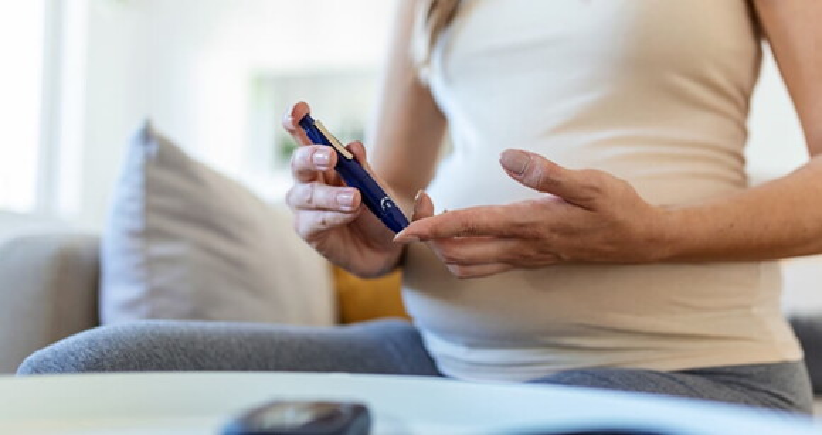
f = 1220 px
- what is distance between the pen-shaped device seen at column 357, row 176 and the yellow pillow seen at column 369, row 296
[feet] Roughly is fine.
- Roughly 3 feet in a straight line.
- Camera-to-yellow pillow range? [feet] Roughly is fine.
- Maybe 6 feet.
